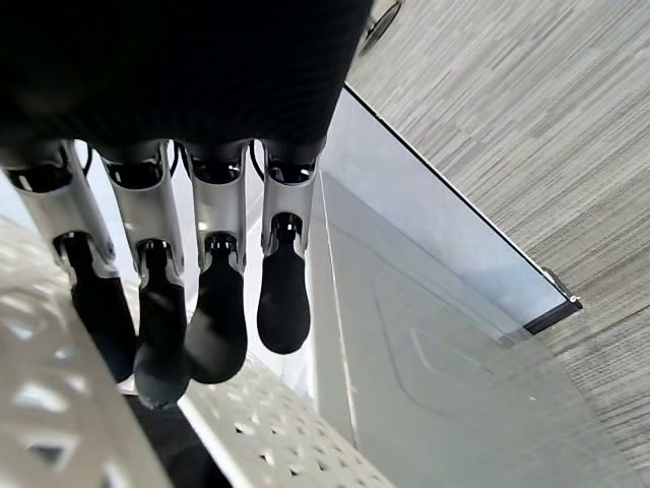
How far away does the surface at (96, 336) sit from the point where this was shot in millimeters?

80 millimetres

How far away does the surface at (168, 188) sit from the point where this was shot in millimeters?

92 millimetres

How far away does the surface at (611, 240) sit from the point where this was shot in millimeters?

683 millimetres

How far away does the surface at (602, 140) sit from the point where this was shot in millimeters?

744 millimetres

